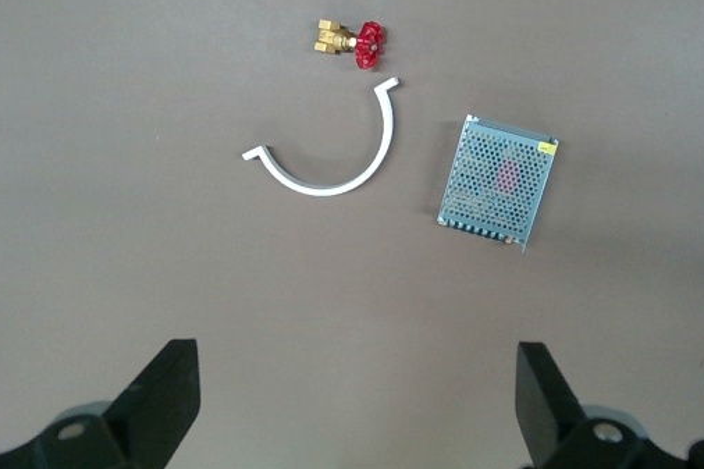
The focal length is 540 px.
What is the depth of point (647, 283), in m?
0.62
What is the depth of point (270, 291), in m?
0.67
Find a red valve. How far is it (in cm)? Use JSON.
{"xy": [369, 42], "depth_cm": 57.0}
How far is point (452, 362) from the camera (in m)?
0.66
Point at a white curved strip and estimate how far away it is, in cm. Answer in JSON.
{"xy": [313, 189], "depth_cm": 62.4}
